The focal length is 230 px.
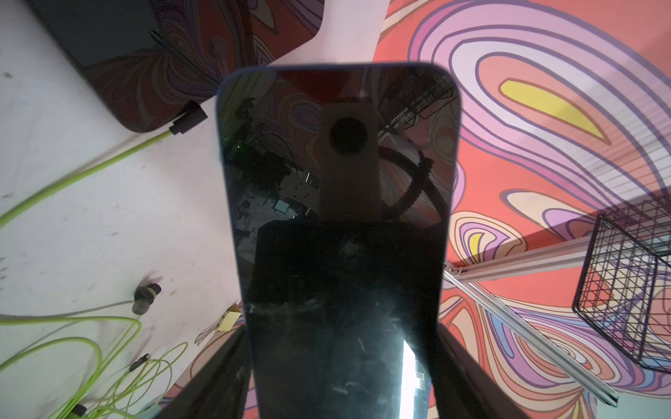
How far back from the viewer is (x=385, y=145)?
0.253 ft

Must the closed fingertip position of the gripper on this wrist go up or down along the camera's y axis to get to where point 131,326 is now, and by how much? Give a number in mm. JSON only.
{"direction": "down", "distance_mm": 53}

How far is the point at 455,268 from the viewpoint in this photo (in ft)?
2.26

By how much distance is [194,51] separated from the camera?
0.12 meters

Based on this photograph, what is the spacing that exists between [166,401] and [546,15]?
30.67 inches

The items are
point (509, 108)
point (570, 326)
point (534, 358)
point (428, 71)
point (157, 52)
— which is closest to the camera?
point (428, 71)

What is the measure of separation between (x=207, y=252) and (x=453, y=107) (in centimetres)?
26.7

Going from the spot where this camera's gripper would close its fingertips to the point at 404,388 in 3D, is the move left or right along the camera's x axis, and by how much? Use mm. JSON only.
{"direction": "right", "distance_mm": 28}

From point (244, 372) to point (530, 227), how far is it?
558mm

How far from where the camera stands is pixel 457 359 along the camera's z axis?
0.07 metres

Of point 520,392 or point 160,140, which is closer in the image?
point 160,140

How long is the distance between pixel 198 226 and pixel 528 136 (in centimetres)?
44.5

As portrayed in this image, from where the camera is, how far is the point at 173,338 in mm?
304

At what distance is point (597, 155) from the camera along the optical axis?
1.032 ft

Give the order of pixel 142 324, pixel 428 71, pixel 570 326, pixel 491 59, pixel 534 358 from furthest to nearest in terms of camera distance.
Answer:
1. pixel 534 358
2. pixel 570 326
3. pixel 491 59
4. pixel 142 324
5. pixel 428 71

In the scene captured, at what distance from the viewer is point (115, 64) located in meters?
0.09

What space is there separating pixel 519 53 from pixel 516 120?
3.48 inches

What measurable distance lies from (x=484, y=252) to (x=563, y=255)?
6.70 inches

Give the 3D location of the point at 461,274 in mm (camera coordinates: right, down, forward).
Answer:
(354, 181, 662)

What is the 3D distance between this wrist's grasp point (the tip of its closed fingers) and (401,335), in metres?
0.03

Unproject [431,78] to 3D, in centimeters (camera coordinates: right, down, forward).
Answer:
(2.9, -3.6, 7.1)

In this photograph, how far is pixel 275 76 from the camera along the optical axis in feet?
0.24

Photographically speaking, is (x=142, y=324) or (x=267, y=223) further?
(x=142, y=324)

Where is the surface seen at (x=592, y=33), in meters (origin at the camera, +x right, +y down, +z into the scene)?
(0.263, -0.166, 0.241)

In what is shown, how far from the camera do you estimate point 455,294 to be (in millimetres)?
675

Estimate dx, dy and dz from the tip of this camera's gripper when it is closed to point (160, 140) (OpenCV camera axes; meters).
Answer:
(-0.101, -0.086, 0.040)

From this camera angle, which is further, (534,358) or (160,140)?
(534,358)
